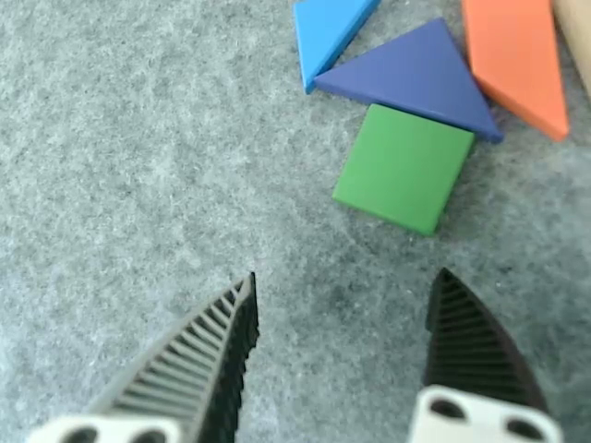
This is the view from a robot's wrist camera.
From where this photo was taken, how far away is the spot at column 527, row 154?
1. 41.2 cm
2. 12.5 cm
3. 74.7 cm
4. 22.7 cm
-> 2. 12.5 cm
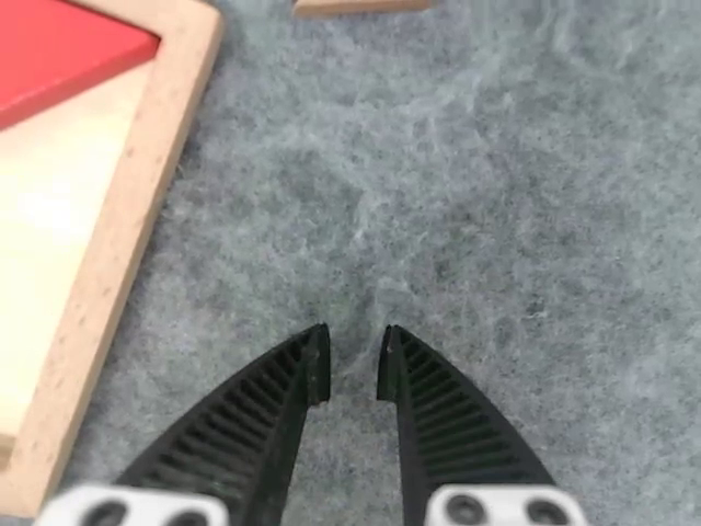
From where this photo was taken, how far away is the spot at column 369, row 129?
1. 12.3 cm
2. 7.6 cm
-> 1. 12.3 cm
